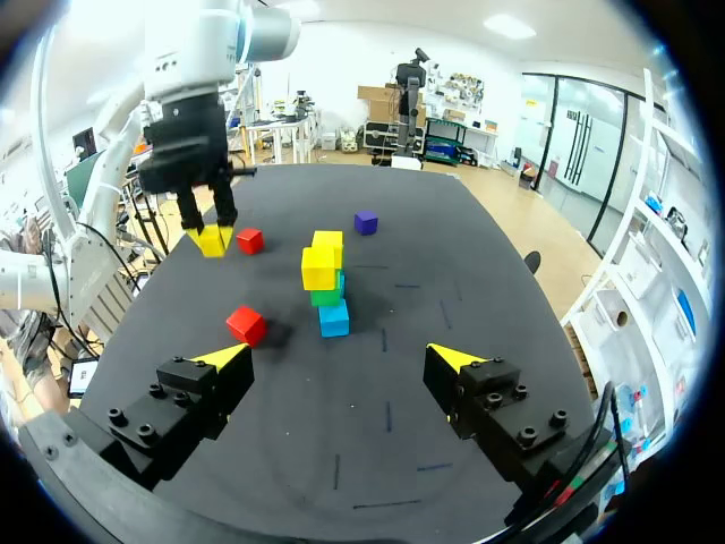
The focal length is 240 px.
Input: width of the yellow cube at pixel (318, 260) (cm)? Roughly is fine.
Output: around 3 centimeters
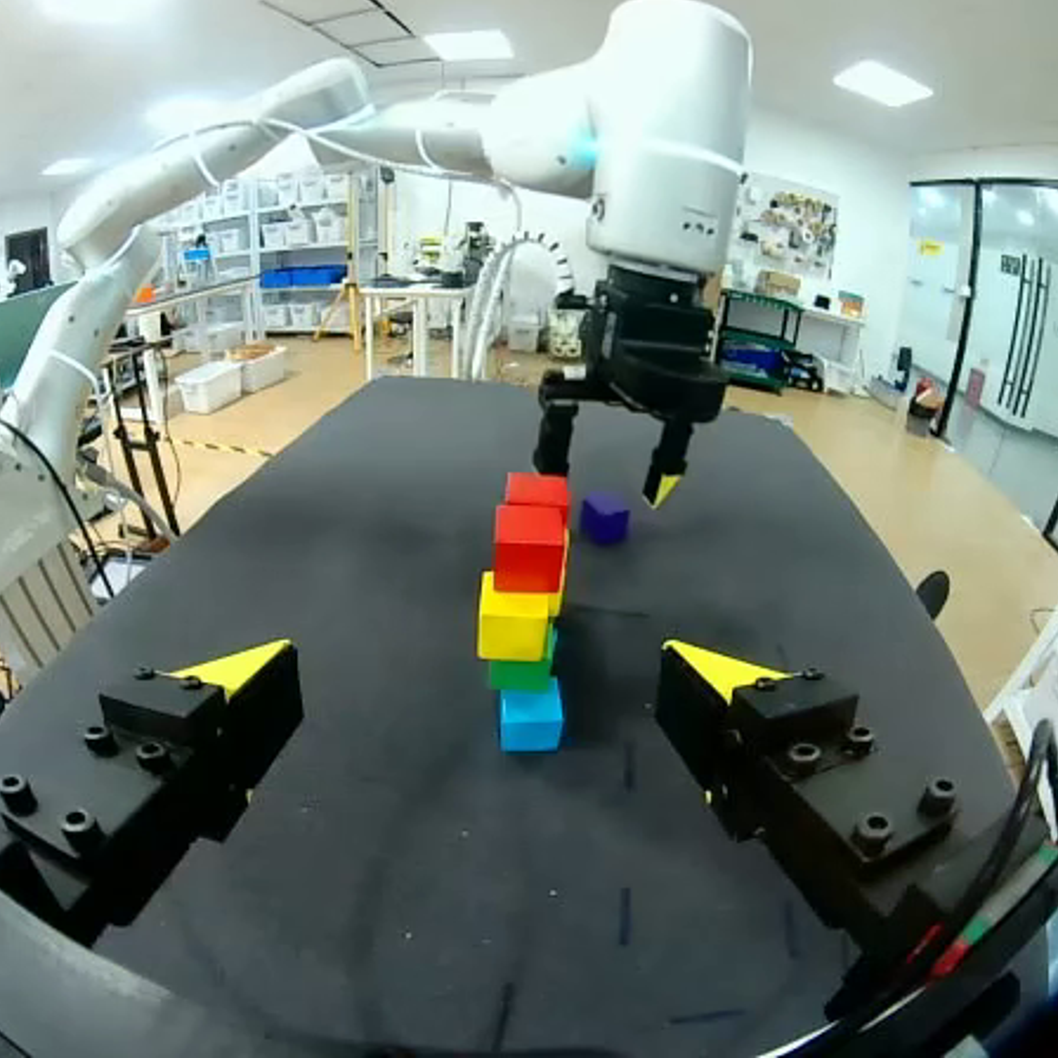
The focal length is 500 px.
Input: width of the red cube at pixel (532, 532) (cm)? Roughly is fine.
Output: around 3 centimeters
